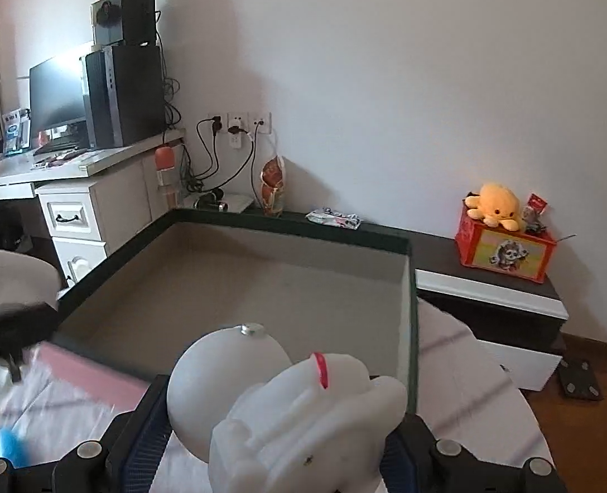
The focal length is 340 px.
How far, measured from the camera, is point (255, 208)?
1.359 metres

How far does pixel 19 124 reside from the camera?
1428 mm

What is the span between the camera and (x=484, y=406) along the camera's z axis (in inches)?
8.79

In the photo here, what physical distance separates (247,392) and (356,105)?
3.905ft

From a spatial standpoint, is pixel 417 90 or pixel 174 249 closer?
pixel 174 249

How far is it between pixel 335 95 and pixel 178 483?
3.909ft

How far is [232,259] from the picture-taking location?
39.4 cm

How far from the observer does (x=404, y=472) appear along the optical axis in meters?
0.065

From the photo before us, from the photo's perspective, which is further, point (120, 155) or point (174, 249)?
point (120, 155)

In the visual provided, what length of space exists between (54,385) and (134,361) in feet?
0.259

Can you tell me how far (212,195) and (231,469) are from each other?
4.184 feet

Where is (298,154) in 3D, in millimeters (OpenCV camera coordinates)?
(-15, -345, 1253)

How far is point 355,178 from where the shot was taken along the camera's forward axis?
48.93 inches

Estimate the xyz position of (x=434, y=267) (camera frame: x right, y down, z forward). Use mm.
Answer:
(412, 57, 1028)

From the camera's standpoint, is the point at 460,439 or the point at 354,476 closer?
the point at 354,476

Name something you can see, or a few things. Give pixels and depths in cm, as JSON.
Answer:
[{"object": "round globe", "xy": [300, 431], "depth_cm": 6.7}, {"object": "box", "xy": [249, 298], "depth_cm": 33.2}, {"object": "white desk", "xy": [77, 175], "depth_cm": 85.3}, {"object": "yellow plush", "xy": [496, 204], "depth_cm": 95.4}]

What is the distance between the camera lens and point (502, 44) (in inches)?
34.86

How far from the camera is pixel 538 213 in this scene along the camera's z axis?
1.054 m
